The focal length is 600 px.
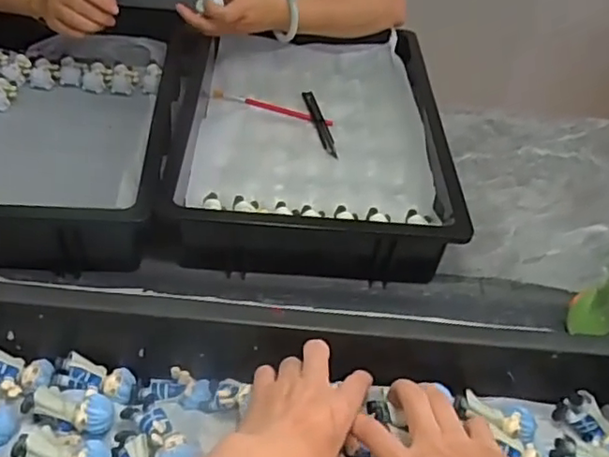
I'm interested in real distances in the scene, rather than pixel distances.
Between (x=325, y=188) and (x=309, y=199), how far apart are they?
0.120ft

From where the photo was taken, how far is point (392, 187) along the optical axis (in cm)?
72.9

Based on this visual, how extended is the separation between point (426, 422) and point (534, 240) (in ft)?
1.332

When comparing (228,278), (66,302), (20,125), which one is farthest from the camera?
(20,125)

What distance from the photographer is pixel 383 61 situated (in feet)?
3.007

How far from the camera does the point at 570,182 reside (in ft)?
2.710

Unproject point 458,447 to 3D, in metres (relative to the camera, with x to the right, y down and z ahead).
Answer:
(0.096, 0.137, 0.378)

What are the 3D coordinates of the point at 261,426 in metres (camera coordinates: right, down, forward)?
(-0.025, 0.115, 0.352)

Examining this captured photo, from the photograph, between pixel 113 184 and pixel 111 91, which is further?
pixel 111 91

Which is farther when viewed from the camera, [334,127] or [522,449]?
[334,127]

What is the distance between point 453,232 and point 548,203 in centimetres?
24.3

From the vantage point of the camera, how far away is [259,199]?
2.227 ft

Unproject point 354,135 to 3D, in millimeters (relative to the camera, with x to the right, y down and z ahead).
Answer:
(66, -124, 802)

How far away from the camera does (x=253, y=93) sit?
0.846 m

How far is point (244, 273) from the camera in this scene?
0.647m

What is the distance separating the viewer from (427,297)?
0.649 metres

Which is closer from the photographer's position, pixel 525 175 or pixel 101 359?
pixel 101 359

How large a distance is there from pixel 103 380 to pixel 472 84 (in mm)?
1835

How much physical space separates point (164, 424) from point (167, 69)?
494 mm

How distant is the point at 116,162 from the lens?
740mm

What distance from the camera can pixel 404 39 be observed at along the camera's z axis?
2.914 feet

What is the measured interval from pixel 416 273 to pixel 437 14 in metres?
1.612

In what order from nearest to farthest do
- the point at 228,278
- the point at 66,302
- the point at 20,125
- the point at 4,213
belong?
the point at 66,302 < the point at 4,213 < the point at 228,278 < the point at 20,125
